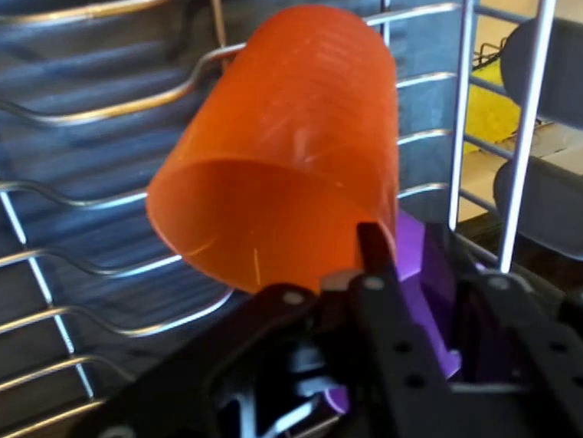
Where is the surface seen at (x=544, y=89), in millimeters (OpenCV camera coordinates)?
(97, -50, 213)

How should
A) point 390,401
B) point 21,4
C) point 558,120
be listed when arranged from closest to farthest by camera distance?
point 390,401 < point 21,4 < point 558,120

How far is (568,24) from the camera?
0.20 metres

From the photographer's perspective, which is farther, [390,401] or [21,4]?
[21,4]

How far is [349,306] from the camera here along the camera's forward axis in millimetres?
119

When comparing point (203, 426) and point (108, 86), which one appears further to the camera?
point (108, 86)

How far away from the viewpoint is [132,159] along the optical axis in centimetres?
23.2

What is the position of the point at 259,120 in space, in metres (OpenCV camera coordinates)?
(-0.009, -0.028, 0.158)

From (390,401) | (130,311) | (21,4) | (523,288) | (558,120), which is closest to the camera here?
(390,401)

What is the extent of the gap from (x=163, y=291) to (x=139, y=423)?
0.19 meters

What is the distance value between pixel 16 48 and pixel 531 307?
0.596 ft

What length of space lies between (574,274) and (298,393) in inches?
17.64

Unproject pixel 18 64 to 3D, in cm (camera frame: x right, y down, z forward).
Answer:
(-9.6, -5.4, 19.7)

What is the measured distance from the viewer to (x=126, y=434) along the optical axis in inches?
3.32

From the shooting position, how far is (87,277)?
9.76 inches

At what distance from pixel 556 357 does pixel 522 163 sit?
0.419ft

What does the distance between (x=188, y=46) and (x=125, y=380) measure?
0.16 meters

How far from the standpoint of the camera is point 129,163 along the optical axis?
23.3cm

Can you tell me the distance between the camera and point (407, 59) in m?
0.27

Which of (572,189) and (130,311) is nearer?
(572,189)

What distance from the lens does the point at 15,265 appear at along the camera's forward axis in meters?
0.22

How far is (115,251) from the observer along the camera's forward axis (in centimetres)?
24.8

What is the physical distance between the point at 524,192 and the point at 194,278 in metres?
0.15
